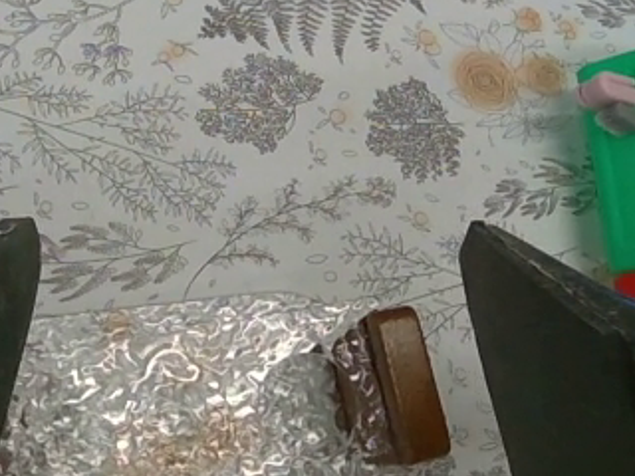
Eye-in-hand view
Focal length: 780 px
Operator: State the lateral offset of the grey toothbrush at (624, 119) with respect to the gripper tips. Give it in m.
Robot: right by 0.193 metres
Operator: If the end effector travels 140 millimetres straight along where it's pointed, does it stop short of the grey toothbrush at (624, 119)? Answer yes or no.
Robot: yes
